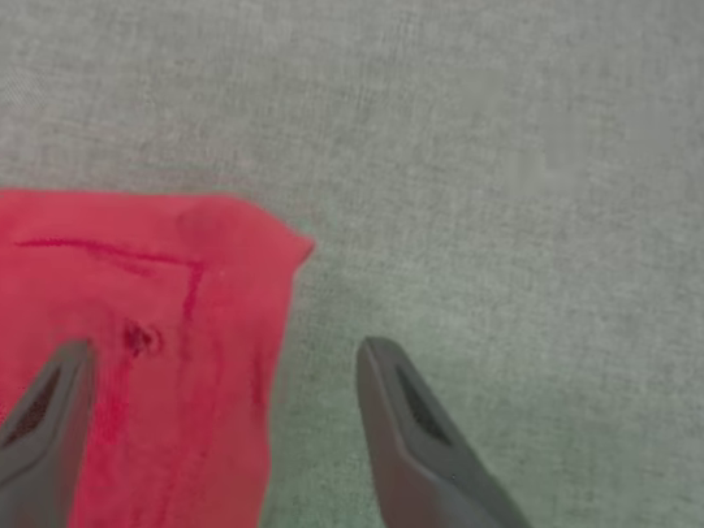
camera-to-spot at 371,191 distance (meters): 0.165
camera-to-spot at 128,99 distance (meters): 0.154
the spot at 379,255 depth estimate (meters): 0.160
camera-to-spot at 198,415 distance (meters): 0.127
camera range to the spot at 289,219 (meters): 0.156
real distance the spot at 201,98 to the spot at 198,415 (meters): 0.081
Euclidean distance the spot at 289,219 to the spot at 379,255 (meters): 0.023
camera range to the spot at 201,98 (meters): 0.160
